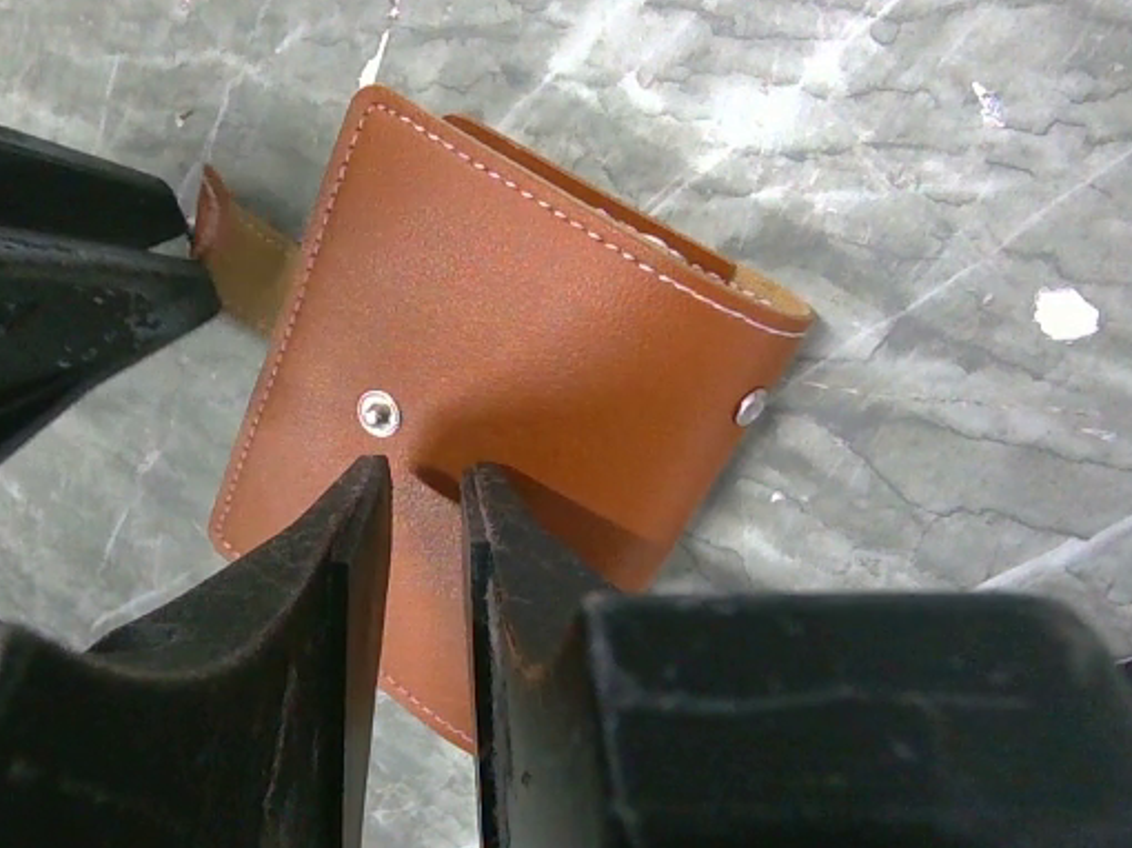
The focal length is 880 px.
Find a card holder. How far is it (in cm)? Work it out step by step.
Position in the image: (484, 309)
Endpoints: (275, 330), (674, 544)
Apparent size = √((674 − 275)² + (544 − 330)²) = 453 px
Real size ≈ 7.9 cm
Depth = focal length × real size ÷ apparent size = 880 × 7.9 ÷ 453 = 15.3 cm
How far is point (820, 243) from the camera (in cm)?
13.0
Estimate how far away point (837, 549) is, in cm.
13.9
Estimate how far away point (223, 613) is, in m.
0.08
